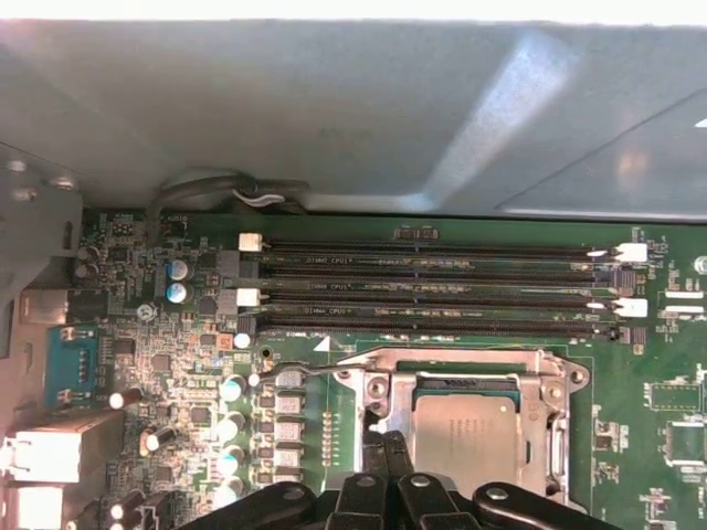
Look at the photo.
How long would a straight line from the green motherboard near (145,332) to the thin silver windowed cpu cover near (453,362) be? Reply in plain English.
Answer: It's about 5.0in.
How much extra depth does the thin silver windowed cpu cover near (453,362) have over the surface at (276,179)? Reply in plain English.
Answer: Depth difference is 1.1in.
Can you tell how far the green motherboard near (145,332) is from the camera? Reply in plain English.
Answer: About 7.0in from the camera.
closest to cam between the surface at (476,128) and the surface at (167,305)? Reply in plain English.
Answer: Should be the surface at (476,128).
What distance separates the surface at (96,245) from the camera? Reply in plain English.
Answer: Around 7.1in.
the camera and the surface at (223,256) less than 10in apart? Reply YES or NO.
Answer: YES
I need to know if the surface at (338,446) is closer than 4.9in to the camera. Reply YES or NO.
Answer: NO
